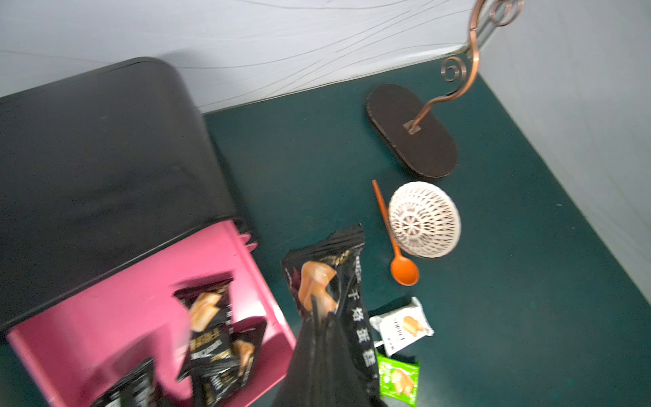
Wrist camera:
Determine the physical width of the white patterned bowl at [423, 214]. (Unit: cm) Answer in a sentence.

The white patterned bowl at [423, 214] has a width of 10.6 centimetres.

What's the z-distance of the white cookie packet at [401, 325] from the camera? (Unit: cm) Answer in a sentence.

From the viewpoint of this photo, the white cookie packet at [401, 325] is 33.3 centimetres away.

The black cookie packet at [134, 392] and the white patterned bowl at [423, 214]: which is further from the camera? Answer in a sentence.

For the black cookie packet at [134, 392] versus the white patterned bowl at [423, 214], the deeper object is the white patterned bowl.

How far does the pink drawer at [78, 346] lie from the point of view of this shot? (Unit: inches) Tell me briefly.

The depth of the pink drawer at [78, 346] is 7.7 inches.

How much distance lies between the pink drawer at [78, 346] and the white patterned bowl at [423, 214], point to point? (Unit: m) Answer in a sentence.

distance from the pink drawer at [78, 346] to the white patterned bowl at [423, 214] is roughly 0.436 metres

